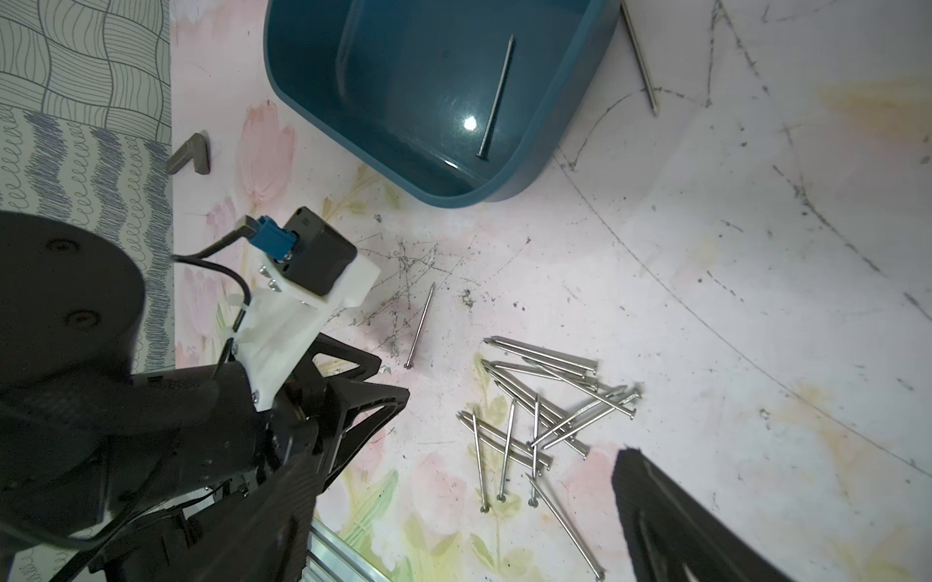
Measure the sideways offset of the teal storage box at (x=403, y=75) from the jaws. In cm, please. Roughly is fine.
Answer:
Left: 5 centimeters
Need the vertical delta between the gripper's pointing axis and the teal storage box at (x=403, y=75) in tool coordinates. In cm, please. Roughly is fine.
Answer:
Up: 11 centimeters
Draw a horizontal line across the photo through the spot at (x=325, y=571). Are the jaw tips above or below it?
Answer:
Above
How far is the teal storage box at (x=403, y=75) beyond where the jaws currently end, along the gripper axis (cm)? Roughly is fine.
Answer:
24 centimeters
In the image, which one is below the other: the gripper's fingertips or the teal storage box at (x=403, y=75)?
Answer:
The gripper's fingertips
